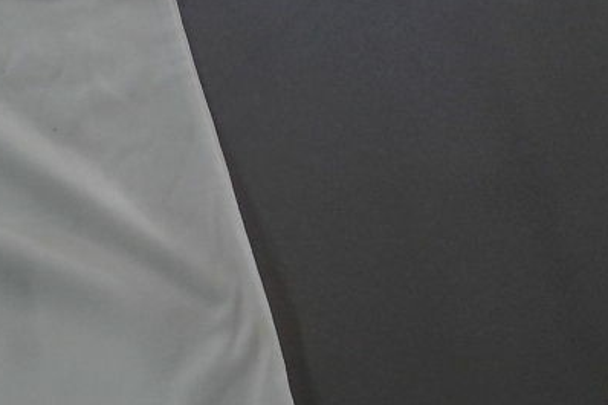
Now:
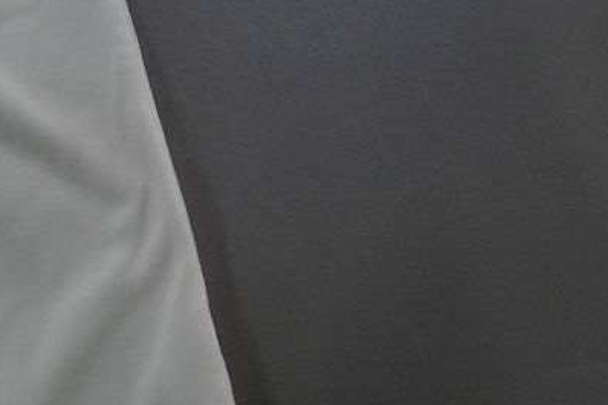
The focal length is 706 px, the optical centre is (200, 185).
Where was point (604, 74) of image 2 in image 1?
[604, 193]
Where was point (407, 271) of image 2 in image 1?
[440, 356]
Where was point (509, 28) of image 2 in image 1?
[526, 155]
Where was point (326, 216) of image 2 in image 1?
[377, 312]
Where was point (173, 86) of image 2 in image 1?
[256, 208]
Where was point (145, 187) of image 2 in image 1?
[238, 289]
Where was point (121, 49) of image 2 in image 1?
[215, 178]
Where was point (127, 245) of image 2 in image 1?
[225, 335]
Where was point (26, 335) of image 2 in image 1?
[155, 403]
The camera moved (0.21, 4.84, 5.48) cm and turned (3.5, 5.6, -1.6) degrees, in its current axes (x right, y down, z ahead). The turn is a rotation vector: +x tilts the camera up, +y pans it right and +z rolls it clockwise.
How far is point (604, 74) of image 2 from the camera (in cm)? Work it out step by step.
Same point in image 1: (604, 193)
Lens distortion: small
Without the rotation = (604, 193) rotated by (-3.5, -5.6, 1.6) degrees = (517, 245)
Parallax in y = 245 - 74 = 171 px
Pixels from centre = 245 - 185 = 60 px
Depth = (focal length * move down - pixels from centre * move ahead) / parallax = (706 * 4.84 - 60 * 5.48) / 171 = (3417.04 - 328.8) / 171 = 3088.24 / 171 = 18.1 cm
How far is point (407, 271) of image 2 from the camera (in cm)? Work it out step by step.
Same point in image 1: (440, 356)
Lens distortion: small
Without the rotation = (440, 356) rotated by (-3.5, -5.6, 1.6) degrees = (363, 403)
Parallax in y = 403 - 271 = 132 px
Pixels from centre = 403 - 185 = 218 px
Depth = (focal length * move down - pixels from centre * move ahead) / parallax = (706 * 4.84 - 218 * 5.48) / 132 = (3417.04 - 1194.64) / 132 = 2222.4 / 132 = 16.8 cm
